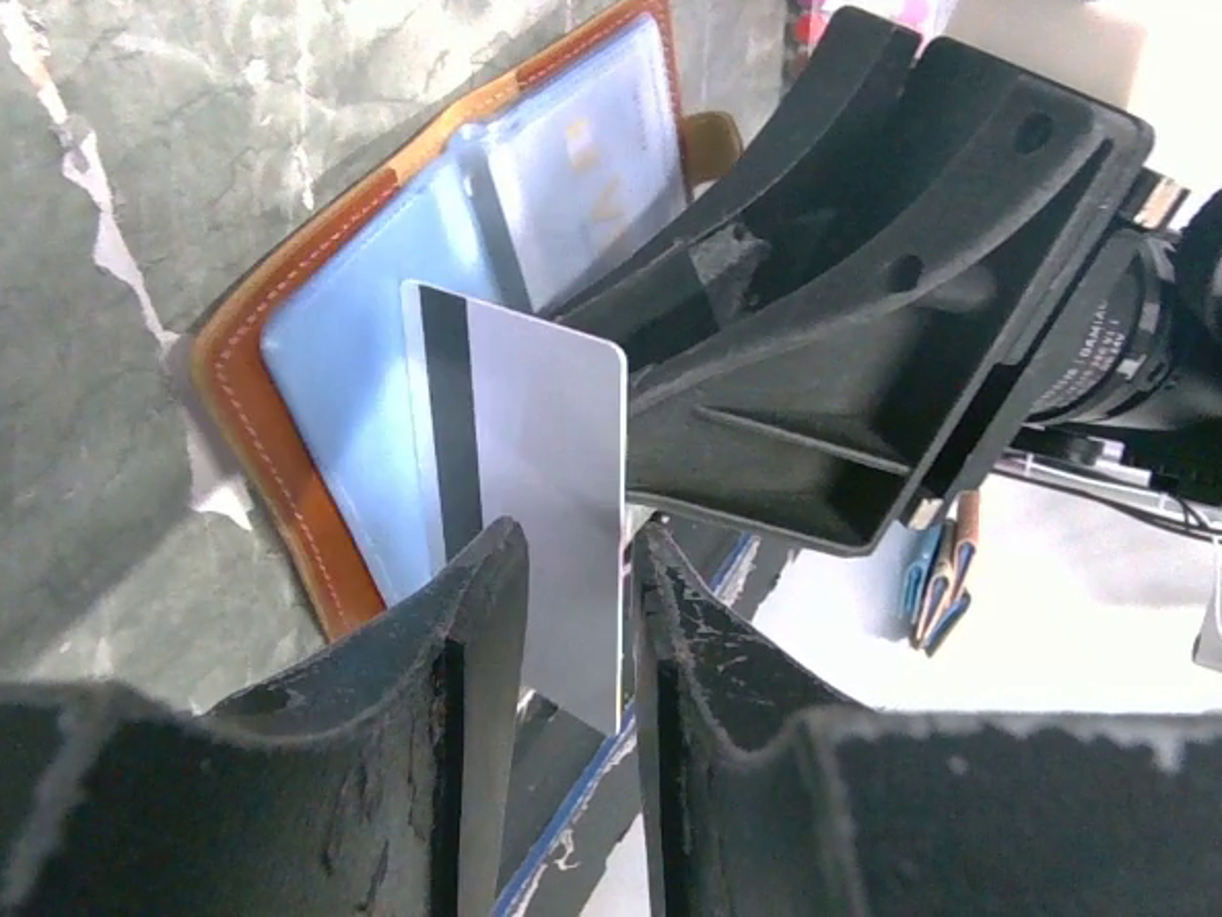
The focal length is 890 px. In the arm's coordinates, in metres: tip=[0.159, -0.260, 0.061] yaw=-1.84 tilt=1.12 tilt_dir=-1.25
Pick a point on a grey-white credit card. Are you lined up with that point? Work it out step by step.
Grey-white credit card: at (516, 380)
Where the gripper would land if lowered straight down: (353, 467)
Offset right in the picture ≈ 0.012 m
Offset up in the picture ≈ 0.020 m
Picture right, in the arm's axes = (cos(yaw), sin(yaw)) = (cos(-1.84), sin(-1.84)) = (-0.266, -0.964)
Picture up, in the arm's axes = (-sin(yaw), cos(yaw)) = (0.964, -0.266)
Move = offset right × picture right + offset up × picture up = 0.012 × (-0.266, -0.964) + 0.020 × (0.964, -0.266) = (0.016, -0.017) m
Target = tip + move = (0.159, -0.260) + (0.016, -0.017) = (0.175, -0.277) m
Length of the move = √(0.016² + (-0.017)²) = 0.023 m
Lined up (within 0.02 m)? 0.023 ≥ 0.02, so no
